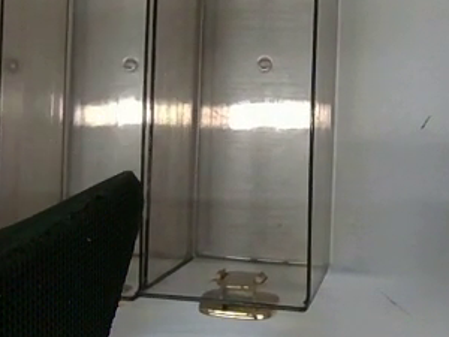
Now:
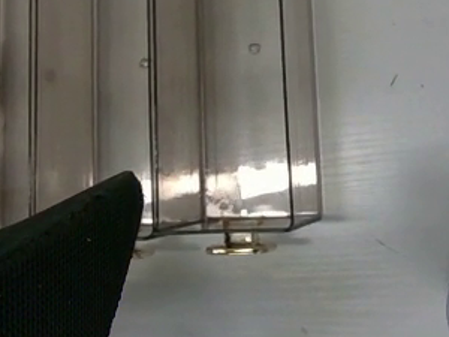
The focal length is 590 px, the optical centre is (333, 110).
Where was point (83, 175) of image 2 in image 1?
[49, 185]
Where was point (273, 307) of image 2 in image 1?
out of view
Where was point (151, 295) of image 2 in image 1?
[125, 331]
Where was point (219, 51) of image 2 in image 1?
[222, 62]
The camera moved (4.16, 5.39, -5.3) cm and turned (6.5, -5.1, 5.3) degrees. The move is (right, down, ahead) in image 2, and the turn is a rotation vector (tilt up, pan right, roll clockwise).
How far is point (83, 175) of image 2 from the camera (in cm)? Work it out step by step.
In image 1: (49, 185)
Lens distortion: small
Corrected for the turn = (49, 185) rotated by (-6.5, 5.1, -5.3) degrees = (116, 274)
Parallax in y = 274 - 175 = 99 px
Pixels from centre = 274 - 110 = 164 px
Depth = (focal length * move down - pixels from centre * move ahead) / parallax = (590 * 5.39 - 164 * (-5.3)) / 99 = (3180.1 - (-869.2)) / 99 = 4049.3 / 99 = 40.9 cm
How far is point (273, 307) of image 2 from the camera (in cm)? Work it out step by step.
In image 1: out of view, so can't triangulate
Depth by eye: about 36.1 cm
